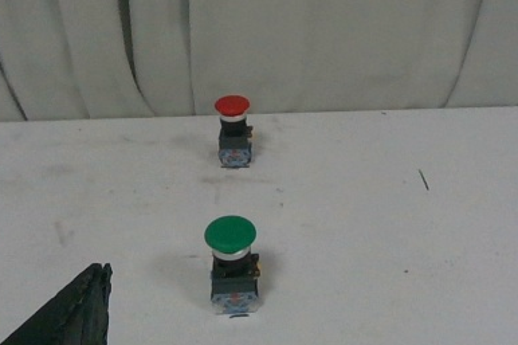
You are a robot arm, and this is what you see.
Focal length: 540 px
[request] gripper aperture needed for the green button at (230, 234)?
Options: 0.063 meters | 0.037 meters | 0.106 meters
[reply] 0.037 meters
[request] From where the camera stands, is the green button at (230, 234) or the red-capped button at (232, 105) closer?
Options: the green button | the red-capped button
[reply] the green button
